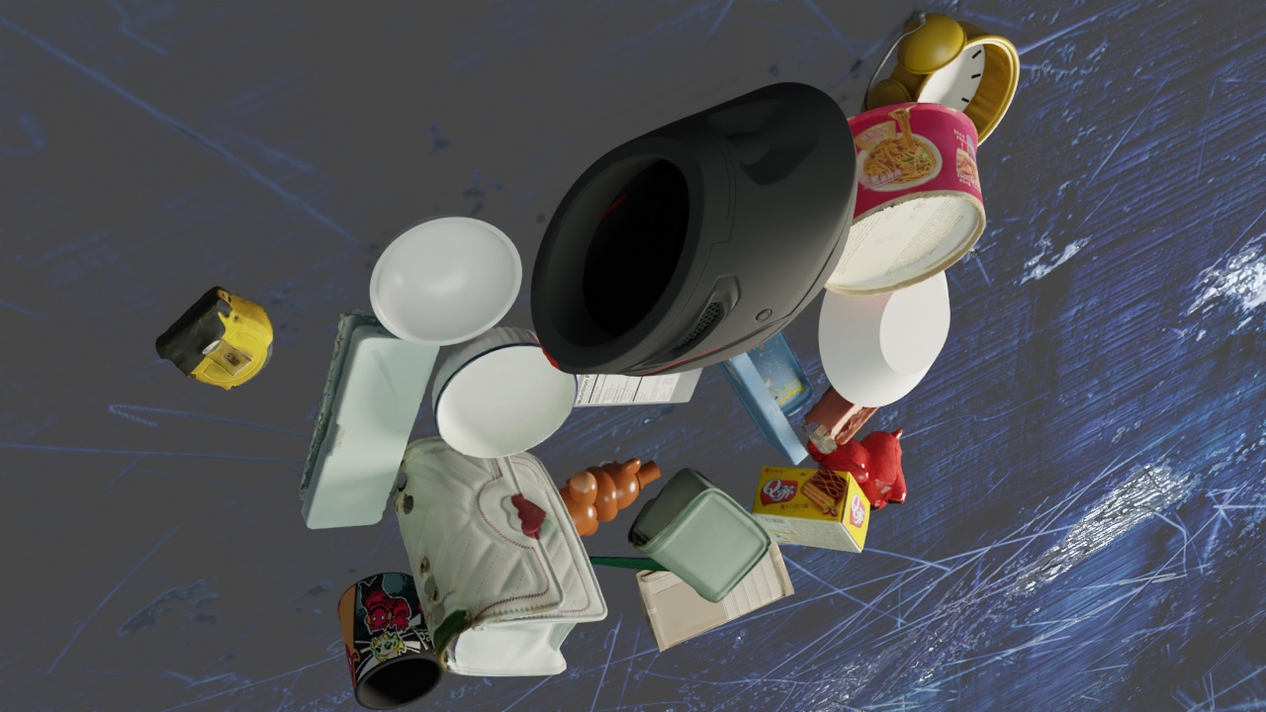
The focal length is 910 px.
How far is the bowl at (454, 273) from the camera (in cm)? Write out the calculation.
Edge pixels: (369, 282), (522, 282)
Physical size ~ 11.2 cm
Size in pixels = 522 - 369 = 153 px
Depth = focal length * physical size / size in pixels = 910 * 11.2 / 153 = 66.6 cm
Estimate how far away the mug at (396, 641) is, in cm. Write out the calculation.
Edge pixels: (365, 577), (406, 705)
Physical size ~ 13.1 cm
Size in pixels = sqrt((406 - 365)**2 + (705 - 577)**2) = 134 px
Depth = focal length * physical size / size in pixels = 910 * 13.1 / 134 = 89.0 cm
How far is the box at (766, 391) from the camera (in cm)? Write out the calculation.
Edge pixels: (741, 353), (803, 461)
Physical size ~ 11.9 cm
Size in pixels = sqrt((803 - 741)**2 + (461 - 353)**2) = 125 px
Depth = focal length * physical size / size in pixels = 910 * 11.9 / 125 = 86.6 cm
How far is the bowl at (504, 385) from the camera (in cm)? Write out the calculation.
Edge pixels: (431, 392), (577, 392)
Physical size ~ 11.9 cm
Size in pixels = 577 - 431 = 146 px
Depth = focal length * physical size / size in pixels = 910 * 11.9 / 146 = 74.2 cm
